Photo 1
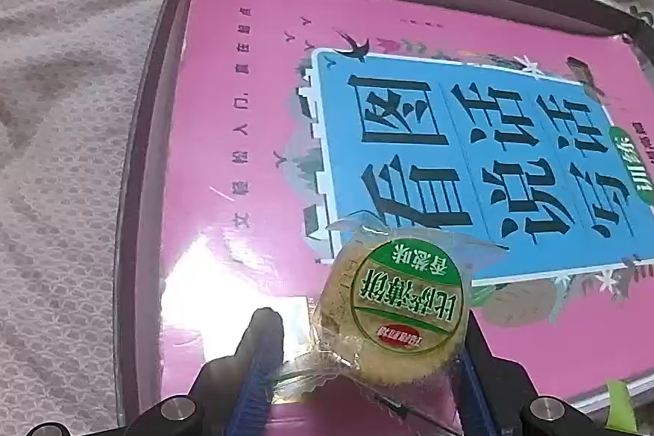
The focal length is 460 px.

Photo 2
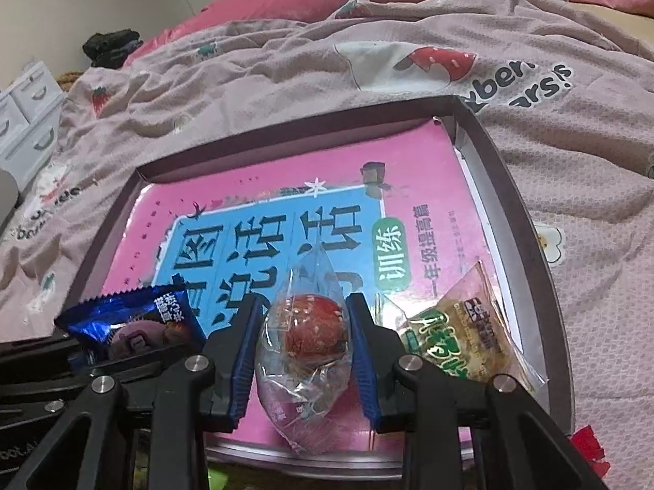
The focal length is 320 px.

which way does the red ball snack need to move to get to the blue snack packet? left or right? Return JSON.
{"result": "left"}

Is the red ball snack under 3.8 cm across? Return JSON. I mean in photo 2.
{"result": true}

